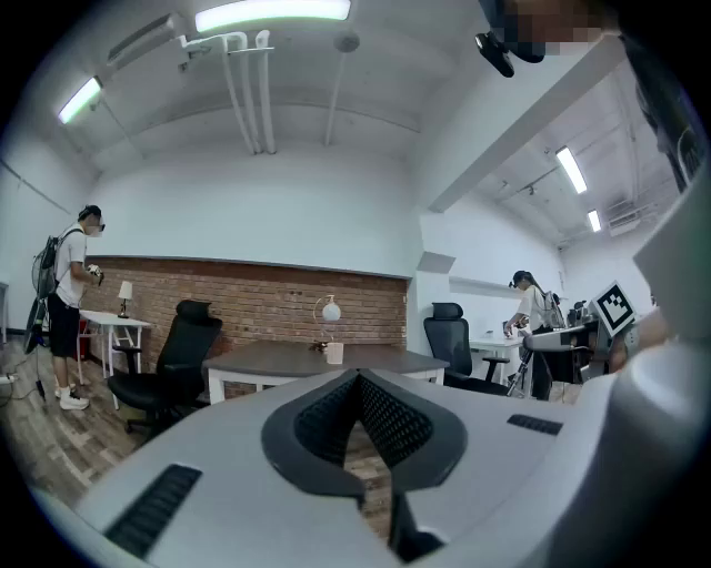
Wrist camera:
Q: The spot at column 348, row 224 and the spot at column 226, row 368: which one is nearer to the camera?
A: the spot at column 226, row 368
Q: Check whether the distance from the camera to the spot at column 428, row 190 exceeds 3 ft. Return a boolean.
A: true
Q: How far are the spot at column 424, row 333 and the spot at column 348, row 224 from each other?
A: approx. 4.3 ft
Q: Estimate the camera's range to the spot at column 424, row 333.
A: approx. 4.9 ft
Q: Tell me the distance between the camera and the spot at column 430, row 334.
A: approx. 4.4 ft
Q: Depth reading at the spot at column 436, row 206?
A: approx. 5.3 ft
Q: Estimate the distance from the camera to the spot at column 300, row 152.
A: approx. 5.5 ft
